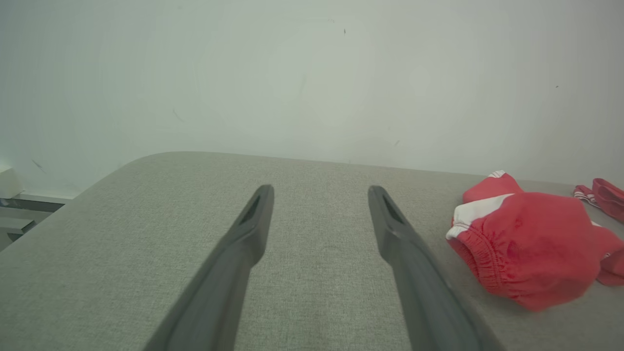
(1) Is the spot at pixel x=408, y=165 more distant from the camera than 0.3 metres?
Solution: Yes.
(2) Find the distance between the spot at pixel x=477, y=266 and the camera. Report lengths in meters. Answer in a sentence.
Solution: From the lens, the spot at pixel x=477, y=266 is about 0.208 metres away.
(3) Looking at this photo, what's the depth of the spot at pixel x=314, y=199? Report lengths in meters. Answer in a sentence.
Solution: In this image, the depth of the spot at pixel x=314, y=199 is roughly 0.328 metres.
(4) Which of the spot at pixel x=550, y=28 or the spot at pixel x=504, y=268 is the shorter distance from the camera? Answer in a sentence.
Solution: Out of the spot at pixel x=550, y=28 and the spot at pixel x=504, y=268, closest to the camera is the spot at pixel x=504, y=268.
(5) Need the closer of the spot at pixel x=473, y=142 and the spot at pixel x=364, y=340 to the camera. Answer in a sentence.
Solution: Of the spot at pixel x=473, y=142 and the spot at pixel x=364, y=340, the one in front from the camera's view is the spot at pixel x=364, y=340.
(6) I'd like to know the distance between the spot at pixel x=473, y=142 and the spot at pixel x=408, y=165. Report lengths in meters. Answer in a sentence.
Solution: distance from the spot at pixel x=473, y=142 to the spot at pixel x=408, y=165 is roughly 0.180 metres
